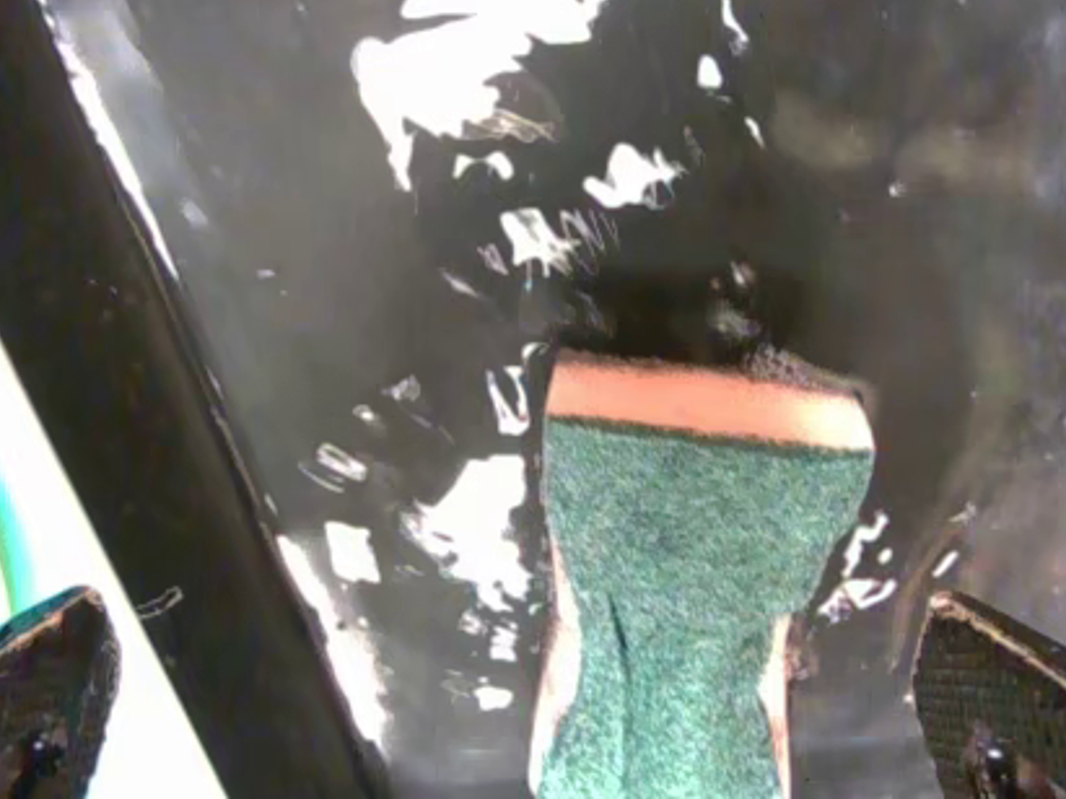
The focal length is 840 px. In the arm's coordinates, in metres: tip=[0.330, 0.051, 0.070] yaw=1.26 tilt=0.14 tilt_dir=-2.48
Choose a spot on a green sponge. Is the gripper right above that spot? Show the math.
Green sponge: pixel (701, 522)
Going straight down, the gripper lands at: (546, 436)
Offset right in the image ≈ 0.026 m
Offset up in the image ≈ -0.013 m
Image right, in the arm's axes = (cos(yaw), sin(yaw)) = (cos(1.26), sin(1.26)) = (0.306, 0.952)
Image up, in the arm's axes = (-sin(yaw), cos(yaw)) = (-0.952, 0.306)
Move = offset right × image right + offset up × image up = 0.026 × (0.306, 0.952) + (-0.013) × (-0.952, 0.306) = (0.020, 0.021) m
New position = tip + move = (0.330, 0.051) + (0.020, 0.021) = (0.350, 0.072) m
Distance to move = √(0.020² + 0.021²) = 0.029 m
Lined up (within 0.02 m)? 0.029 ≥ 0.02, so no
